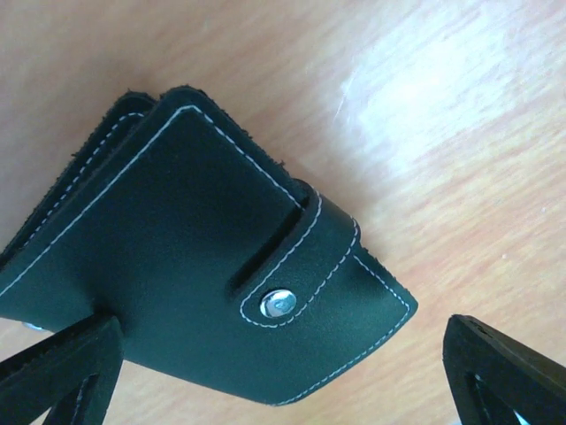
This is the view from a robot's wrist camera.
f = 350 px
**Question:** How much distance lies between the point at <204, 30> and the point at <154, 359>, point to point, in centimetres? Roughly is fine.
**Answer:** 9 cm.

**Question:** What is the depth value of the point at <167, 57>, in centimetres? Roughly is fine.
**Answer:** 7 cm.

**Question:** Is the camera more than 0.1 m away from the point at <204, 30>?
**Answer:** No.

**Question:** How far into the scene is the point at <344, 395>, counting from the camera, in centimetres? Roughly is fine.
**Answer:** 18 cm.

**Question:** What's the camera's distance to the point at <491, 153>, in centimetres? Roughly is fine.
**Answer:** 11 cm.

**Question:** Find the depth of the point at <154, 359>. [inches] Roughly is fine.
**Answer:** 4 in.

